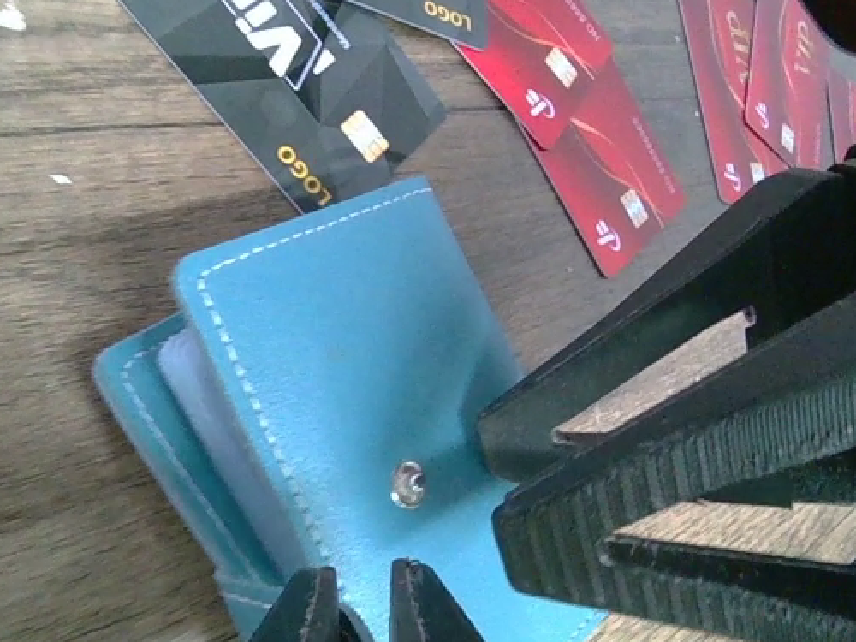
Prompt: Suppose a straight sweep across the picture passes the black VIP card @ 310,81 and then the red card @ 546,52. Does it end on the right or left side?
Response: right

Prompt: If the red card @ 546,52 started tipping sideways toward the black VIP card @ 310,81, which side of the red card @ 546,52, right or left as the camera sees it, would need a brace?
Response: left

